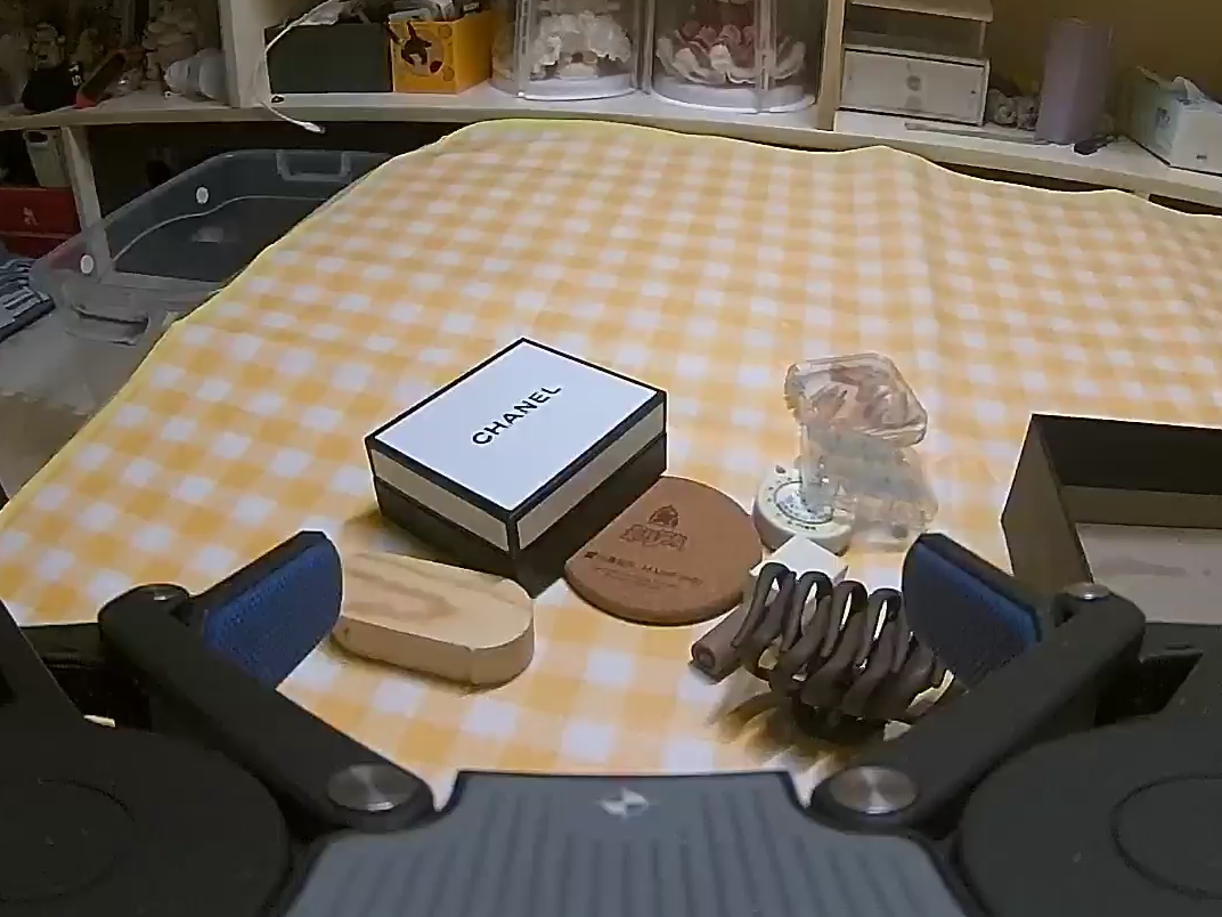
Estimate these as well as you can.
Operator: If this image were projected onto a see-through screen, is the brown spiral clip on the left or right for viewers on the projector's side?
Robot: right
Operator: To wedge a folded napkin into the gap between the wooden oval block near x=437, y=617 and the brown spiral clip, which side of the brown spiral clip should it go against, from the camera's view: right or left?
Robot: left
